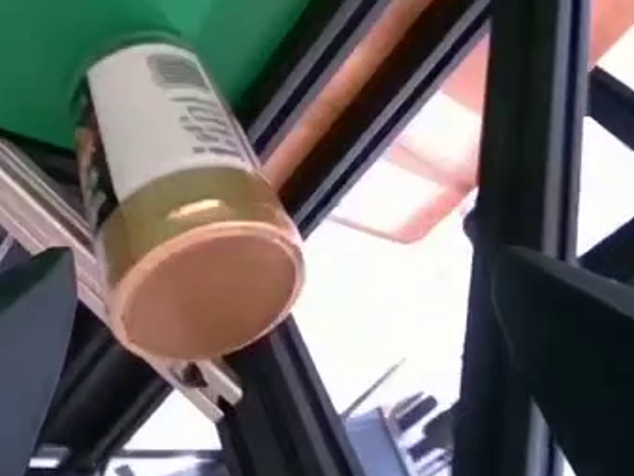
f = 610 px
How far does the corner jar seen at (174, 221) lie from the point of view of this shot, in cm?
I'd estimate 17.5 centimeters.

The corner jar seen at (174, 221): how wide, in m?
Somewhere near 0.050 meters.

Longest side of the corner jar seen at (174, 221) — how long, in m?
0.116 meters end to end.

